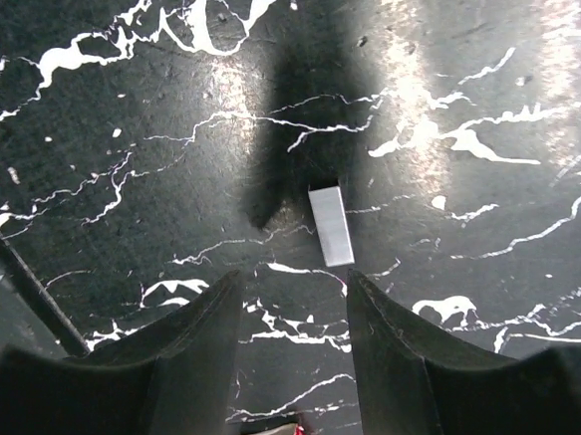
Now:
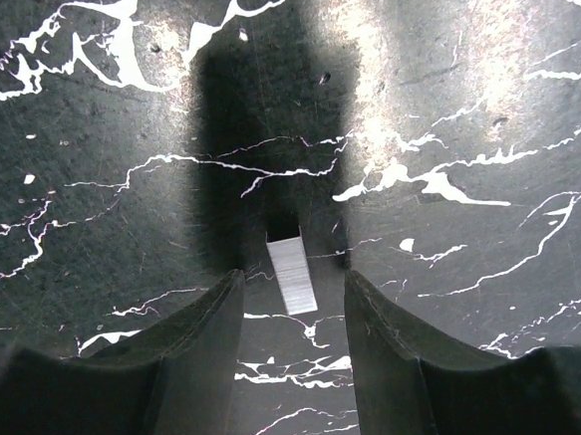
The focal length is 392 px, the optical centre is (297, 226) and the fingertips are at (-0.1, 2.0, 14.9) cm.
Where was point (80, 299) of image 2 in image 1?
[147, 245]
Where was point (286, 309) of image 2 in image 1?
[325, 263]
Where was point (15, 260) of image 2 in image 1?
[99, 206]
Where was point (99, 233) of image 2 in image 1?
[167, 183]
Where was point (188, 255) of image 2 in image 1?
[240, 206]
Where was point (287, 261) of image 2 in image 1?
[326, 212]
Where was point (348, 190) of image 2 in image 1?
[382, 146]
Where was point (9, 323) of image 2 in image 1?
[89, 266]
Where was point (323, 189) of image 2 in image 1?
[360, 145]
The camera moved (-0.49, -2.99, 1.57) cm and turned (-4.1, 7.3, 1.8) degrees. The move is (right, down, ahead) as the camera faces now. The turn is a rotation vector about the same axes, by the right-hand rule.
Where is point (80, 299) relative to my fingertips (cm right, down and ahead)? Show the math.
In image 1: (147, 245)
Lens distortion: small
Without the rotation = (147, 245) rotated by (4.1, -7.3, -1.8) degrees = (87, 223)
Shift in y = 223 − 299 = -76 px
Pixels from centre = 223 − 226 = -3 px
Depth = (focal length × move down − pixels from centre × move ahead) / shift = (392 × (-2.99) − (-3) × 1.57) / (-76) = (-1172.08 − (-4.71)) / (-76) = -1167.37 / (-76) = 15.4 cm
Right of the camera = (x − centre x) × depth / focal length = (80 − 297) × 15.4 / 392 = -8.5 cm
Down from the camera = (y − centre y) × depth / focal length = (299 − 226) × 15.4 / 392 = 2.9 cm
From the fingertips = (right, down, depth) − fingertips = (-8.5, 2.9, 15.4) − (-0.1, 2.0, 14.9) = (-8.4, 0.9, 0.5) cm
Would the fingertips close on that exact spot? no
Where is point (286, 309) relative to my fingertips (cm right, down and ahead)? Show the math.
In image 1: (325, 263)
Lens distortion: small
Without the rotation = (325, 263) rotated by (4.1, -7.3, -1.8) degrees = (276, 235)
Shift in y = 235 − 309 = -74 px
Pixels from centre = 235 − 226 = 9 px
Depth = (focal length × move down − pixels from centre × move ahead) / shift = (392 × (-2.99) − 9 × 1.57) / (-74) = (-1172.08 − 14.13) / (-74) = -1186.21 / (-74) = 16.0 cm
Right of the camera = (x − centre x) × depth / focal length = (286 − 297) × 16.0 / 392 = -0.4 cm
Down from the camera = (y − centre y) × depth / focal length = (309 − 226) × 16.0 / 392 = 3.4 cm
From the fingertips = (right, down, depth) − fingertips = (-0.4, 3.4, 16.0) − (-0.1, 2.0, 14.9) = (-0.3, 1.4, 1.1) cm
Would the fingertips close on that exact spot? maybe
